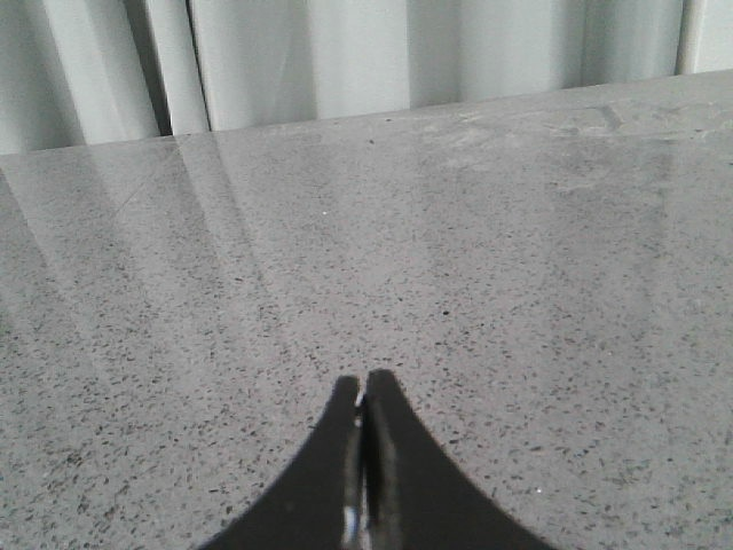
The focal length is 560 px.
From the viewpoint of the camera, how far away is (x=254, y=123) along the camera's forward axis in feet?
2.13

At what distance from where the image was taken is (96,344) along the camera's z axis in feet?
0.94

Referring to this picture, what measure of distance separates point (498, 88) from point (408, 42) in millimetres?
117

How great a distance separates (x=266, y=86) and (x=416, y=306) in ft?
1.42

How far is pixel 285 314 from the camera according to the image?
289 mm

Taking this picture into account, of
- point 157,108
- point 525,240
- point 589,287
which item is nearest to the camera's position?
point 589,287

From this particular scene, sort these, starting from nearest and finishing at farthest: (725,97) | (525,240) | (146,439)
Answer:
1. (146,439)
2. (525,240)
3. (725,97)

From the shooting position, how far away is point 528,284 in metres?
0.29

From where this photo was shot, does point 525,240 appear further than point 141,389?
Yes

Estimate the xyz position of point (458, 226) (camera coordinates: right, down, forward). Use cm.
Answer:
(6.1, -2.3, 35.9)

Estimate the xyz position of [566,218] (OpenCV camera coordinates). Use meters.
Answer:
(0.126, -0.027, 0.351)

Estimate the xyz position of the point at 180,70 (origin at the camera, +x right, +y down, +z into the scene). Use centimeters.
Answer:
(-19.7, -20.6, 61.3)

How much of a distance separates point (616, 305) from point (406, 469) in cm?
21.7

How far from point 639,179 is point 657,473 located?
0.26 m

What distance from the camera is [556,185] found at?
399 mm

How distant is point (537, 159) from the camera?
0.45 m

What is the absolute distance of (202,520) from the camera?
186 millimetres

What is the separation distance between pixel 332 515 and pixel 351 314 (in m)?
0.22

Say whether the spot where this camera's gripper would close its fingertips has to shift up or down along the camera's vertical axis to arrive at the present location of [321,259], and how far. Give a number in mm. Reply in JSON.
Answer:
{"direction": "up", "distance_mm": 33}

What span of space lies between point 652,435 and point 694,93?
0.48 metres

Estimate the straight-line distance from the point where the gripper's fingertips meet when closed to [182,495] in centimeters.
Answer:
11.3

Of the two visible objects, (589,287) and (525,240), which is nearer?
(589,287)

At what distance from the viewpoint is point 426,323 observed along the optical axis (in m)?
0.27

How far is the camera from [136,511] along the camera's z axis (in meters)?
0.19

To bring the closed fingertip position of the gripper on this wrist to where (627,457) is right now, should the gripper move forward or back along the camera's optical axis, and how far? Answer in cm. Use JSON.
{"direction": "forward", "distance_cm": 7.2}

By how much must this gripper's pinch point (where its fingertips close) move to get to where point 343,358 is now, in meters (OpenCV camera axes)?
(-0.012, 0.011, 0.136)
